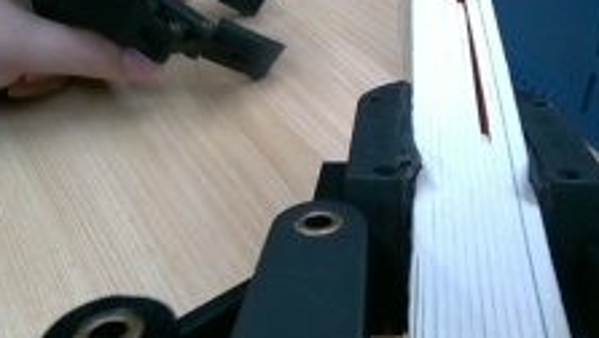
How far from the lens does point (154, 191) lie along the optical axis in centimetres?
29.2

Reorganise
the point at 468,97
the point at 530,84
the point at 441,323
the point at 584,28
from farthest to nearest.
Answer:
the point at 530,84 → the point at 584,28 → the point at 468,97 → the point at 441,323

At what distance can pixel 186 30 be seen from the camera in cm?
28.9

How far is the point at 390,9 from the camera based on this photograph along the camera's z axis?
0.363m

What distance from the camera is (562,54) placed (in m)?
0.251

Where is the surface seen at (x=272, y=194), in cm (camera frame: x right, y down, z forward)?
(-1.1, 1.1, 27.8)

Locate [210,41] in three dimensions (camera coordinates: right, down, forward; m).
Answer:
(-0.043, -0.064, 0.300)

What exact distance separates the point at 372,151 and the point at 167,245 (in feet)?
0.647

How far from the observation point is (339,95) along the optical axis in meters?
0.316

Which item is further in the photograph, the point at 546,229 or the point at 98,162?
the point at 98,162

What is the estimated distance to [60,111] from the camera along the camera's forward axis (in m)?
0.341

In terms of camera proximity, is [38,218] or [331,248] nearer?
[331,248]

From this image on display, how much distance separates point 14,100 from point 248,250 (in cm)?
18.0

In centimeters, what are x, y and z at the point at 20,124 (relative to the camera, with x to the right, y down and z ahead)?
(-14.5, -2.5, 33.9)

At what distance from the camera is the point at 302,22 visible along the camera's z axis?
367 mm

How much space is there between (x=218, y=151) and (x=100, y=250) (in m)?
0.069

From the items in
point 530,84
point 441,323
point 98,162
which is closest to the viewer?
point 441,323

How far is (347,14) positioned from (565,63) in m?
0.153

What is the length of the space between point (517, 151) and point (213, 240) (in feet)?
0.639

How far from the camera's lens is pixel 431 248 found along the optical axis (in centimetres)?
7.7

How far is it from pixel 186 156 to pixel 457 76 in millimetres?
209

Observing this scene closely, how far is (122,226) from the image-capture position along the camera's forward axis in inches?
11.03
